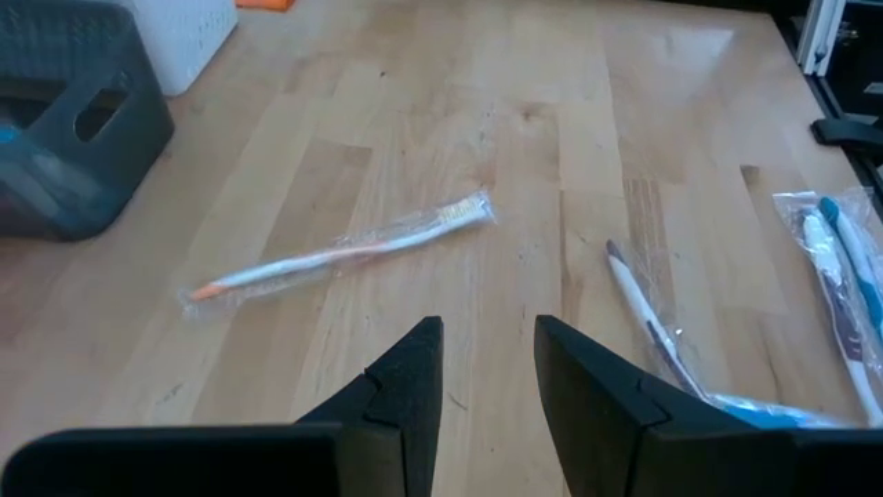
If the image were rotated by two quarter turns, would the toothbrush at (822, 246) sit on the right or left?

Left.

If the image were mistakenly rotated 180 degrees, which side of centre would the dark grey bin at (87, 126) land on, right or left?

Right.

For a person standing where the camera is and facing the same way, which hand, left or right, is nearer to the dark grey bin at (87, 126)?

Left.

